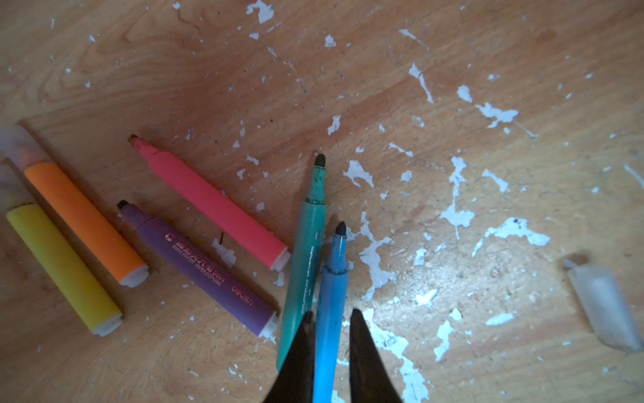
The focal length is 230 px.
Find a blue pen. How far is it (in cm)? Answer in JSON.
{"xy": [334, 284], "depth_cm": 12.3}
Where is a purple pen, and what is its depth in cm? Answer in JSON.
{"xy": [213, 279], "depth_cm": 13.4}
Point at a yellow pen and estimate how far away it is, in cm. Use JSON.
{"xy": [90, 301], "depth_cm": 14.8}
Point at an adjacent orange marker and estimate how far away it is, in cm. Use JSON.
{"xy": [61, 193], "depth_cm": 14.6}
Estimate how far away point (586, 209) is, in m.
0.12
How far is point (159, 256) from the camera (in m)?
0.15
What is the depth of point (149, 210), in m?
0.15
